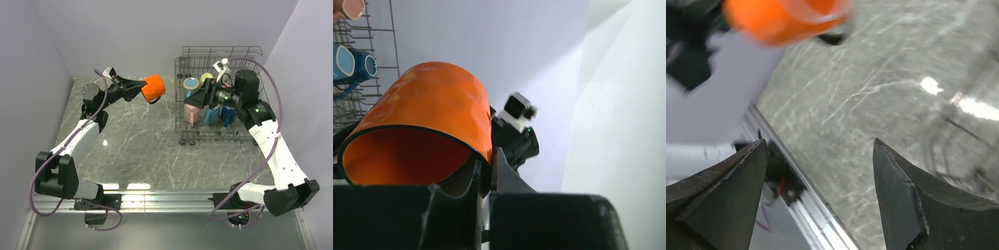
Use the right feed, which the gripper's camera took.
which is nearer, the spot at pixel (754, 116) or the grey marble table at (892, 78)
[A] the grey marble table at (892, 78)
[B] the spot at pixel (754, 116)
[A]
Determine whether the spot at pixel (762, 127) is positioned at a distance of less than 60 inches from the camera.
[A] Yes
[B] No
[A]
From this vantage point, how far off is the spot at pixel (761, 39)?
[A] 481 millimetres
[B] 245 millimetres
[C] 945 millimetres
[B]
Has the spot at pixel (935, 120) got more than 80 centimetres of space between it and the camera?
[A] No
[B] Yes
[A]
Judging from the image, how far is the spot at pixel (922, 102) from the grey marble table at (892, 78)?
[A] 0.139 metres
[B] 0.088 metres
[B]
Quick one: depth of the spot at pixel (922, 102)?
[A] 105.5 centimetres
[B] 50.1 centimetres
[B]
